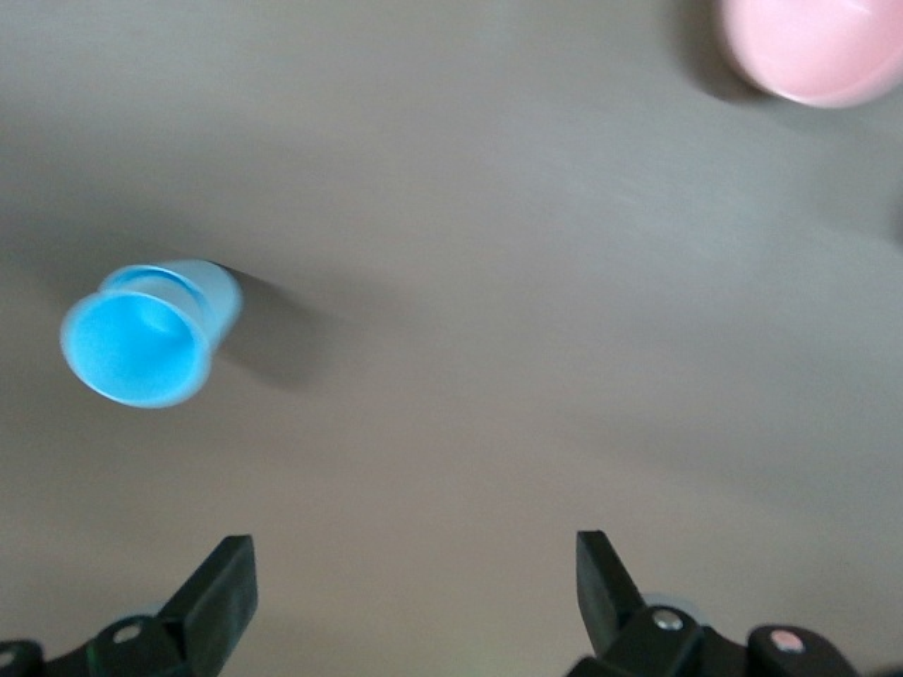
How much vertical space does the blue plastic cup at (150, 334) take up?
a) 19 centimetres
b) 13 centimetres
b)
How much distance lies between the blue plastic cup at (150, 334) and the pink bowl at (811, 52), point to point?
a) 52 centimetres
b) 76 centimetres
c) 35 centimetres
a)
